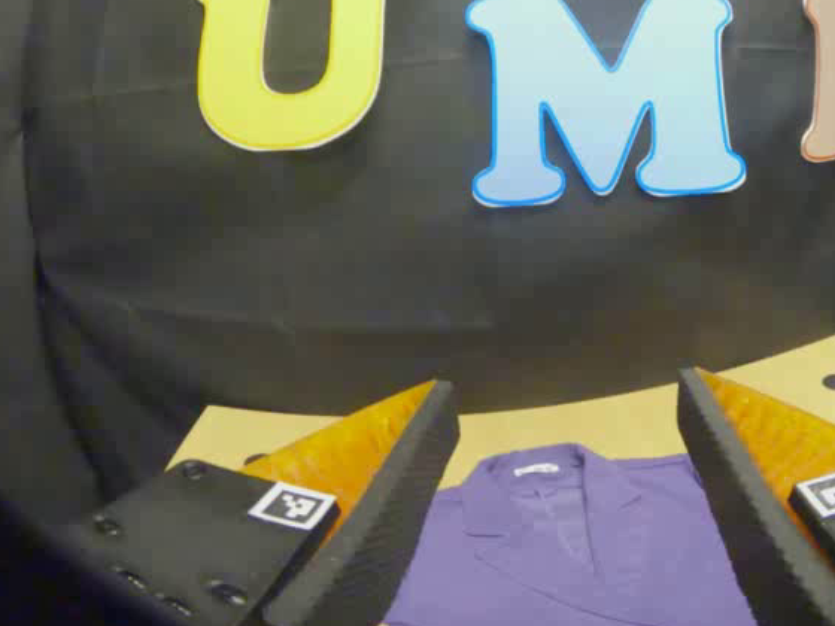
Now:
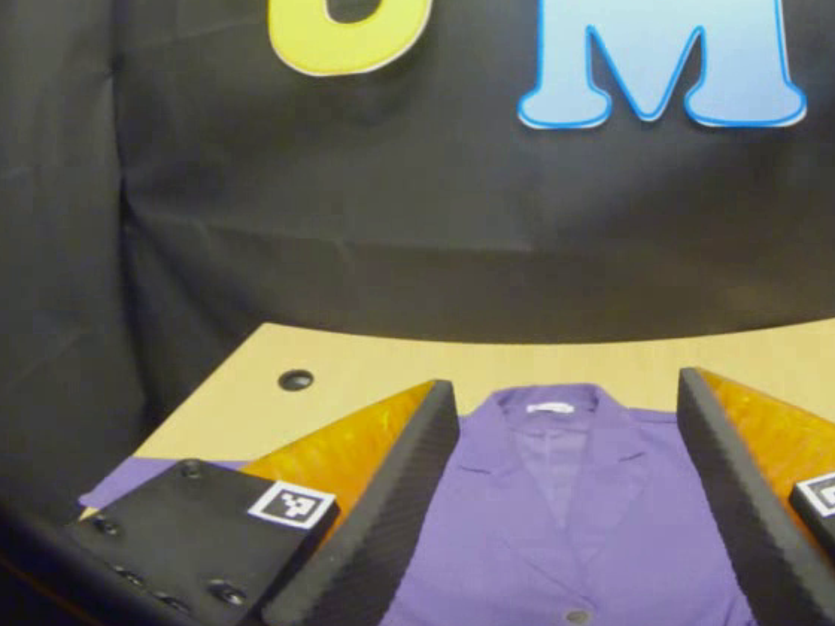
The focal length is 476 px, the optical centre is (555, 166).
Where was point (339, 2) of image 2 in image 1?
[278, 69]
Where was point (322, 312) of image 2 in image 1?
[270, 395]
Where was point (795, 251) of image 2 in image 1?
[738, 301]
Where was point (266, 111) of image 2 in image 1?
[196, 182]
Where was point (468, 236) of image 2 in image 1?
[424, 312]
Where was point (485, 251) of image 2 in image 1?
[442, 326]
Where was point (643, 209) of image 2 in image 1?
[597, 276]
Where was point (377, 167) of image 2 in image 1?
[323, 244]
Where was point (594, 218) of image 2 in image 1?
[550, 288]
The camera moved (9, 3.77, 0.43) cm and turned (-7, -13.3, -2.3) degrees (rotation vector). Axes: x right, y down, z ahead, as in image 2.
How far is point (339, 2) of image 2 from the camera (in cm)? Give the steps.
Same point in image 1: (278, 69)
Lens distortion: too large to triangulate
Depth by eye ≈ 69.9 cm
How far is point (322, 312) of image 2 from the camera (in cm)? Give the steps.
Same point in image 1: (270, 395)
Lens distortion: too large to triangulate
Depth by eye ≈ 78.3 cm
